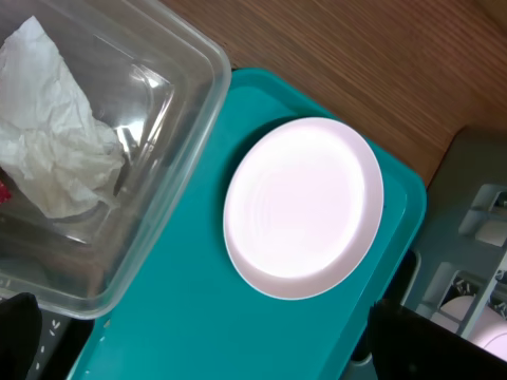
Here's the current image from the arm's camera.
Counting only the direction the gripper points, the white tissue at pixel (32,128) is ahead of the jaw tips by 16.5 cm.
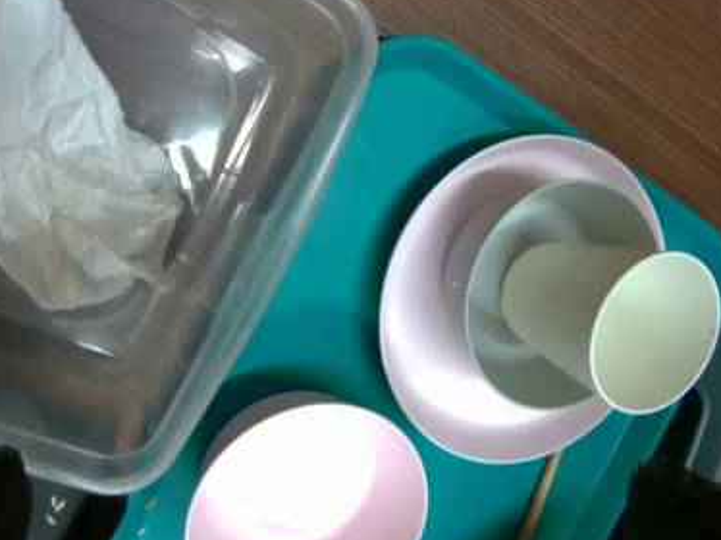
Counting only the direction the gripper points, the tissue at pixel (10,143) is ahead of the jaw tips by 16.4 cm.
